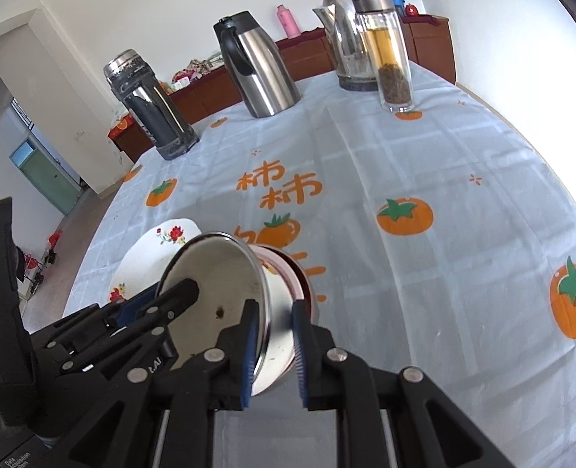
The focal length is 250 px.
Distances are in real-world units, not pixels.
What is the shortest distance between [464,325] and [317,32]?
2.35 metres

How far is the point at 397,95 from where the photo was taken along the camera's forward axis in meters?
0.36

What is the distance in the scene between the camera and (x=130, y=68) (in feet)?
1.33

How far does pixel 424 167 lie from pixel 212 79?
7.330 ft

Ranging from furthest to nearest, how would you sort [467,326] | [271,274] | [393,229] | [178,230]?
1. [178,230]
2. [393,229]
3. [467,326]
4. [271,274]

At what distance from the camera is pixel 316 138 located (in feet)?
1.32

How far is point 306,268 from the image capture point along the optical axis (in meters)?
0.25

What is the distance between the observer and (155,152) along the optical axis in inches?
28.91

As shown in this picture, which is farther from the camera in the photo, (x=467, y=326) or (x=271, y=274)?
(x=467, y=326)

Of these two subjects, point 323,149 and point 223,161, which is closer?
point 323,149

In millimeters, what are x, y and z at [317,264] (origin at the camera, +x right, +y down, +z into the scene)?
(30, 31, 252)

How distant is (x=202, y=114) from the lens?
214.8 cm

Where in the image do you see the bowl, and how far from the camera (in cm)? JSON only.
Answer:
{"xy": [214, 288], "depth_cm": 16.3}

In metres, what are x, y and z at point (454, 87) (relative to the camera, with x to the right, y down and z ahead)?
(0.365, -0.319, 0.382)

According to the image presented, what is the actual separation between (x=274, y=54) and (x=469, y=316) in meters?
0.57

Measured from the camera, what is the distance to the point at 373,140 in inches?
13.65

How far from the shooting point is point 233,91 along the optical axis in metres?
1.99

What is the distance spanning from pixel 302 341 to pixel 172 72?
2981 mm
